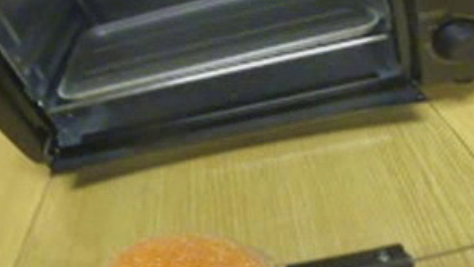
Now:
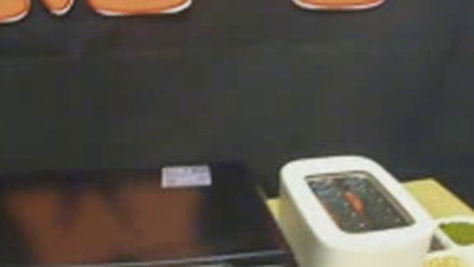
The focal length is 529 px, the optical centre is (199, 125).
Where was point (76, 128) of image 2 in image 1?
out of view
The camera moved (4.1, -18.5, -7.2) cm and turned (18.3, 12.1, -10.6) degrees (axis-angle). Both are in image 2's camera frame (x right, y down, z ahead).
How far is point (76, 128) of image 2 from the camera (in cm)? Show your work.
Match in image 1: out of view, so can't triangulate
Depth by eye ≈ 84.8 cm
